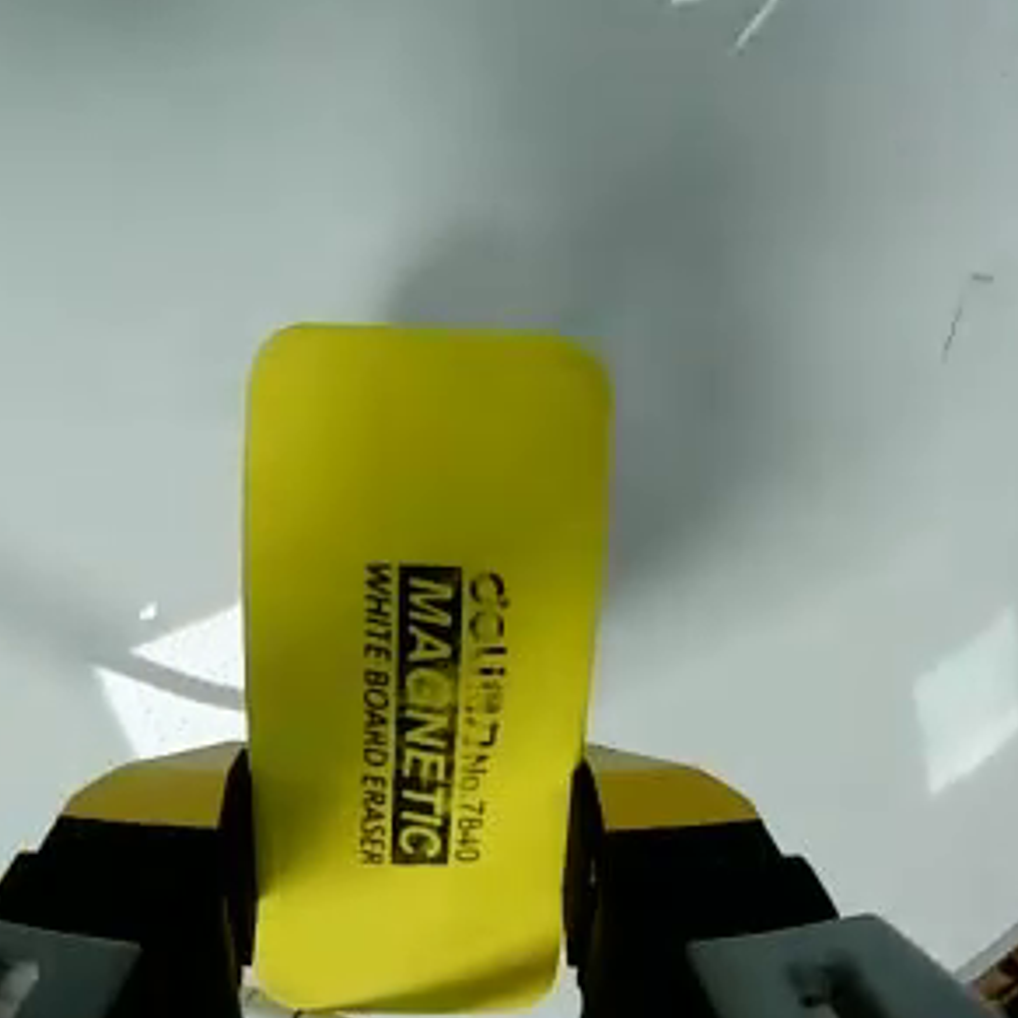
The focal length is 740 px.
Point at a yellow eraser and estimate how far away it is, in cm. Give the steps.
Location: (428, 463)
Edge pixels: (246, 664), (589, 675)
Span in the image = √((589 − 246)² + (675 − 664)²) = 343 px
True span ≈ 4.3 cm
Distance = focal length × true span ÷ span in the image = 740 × 4.3 ÷ 343 = 9.3 cm
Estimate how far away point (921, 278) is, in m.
0.176
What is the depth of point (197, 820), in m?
0.075
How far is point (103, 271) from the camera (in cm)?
17.3
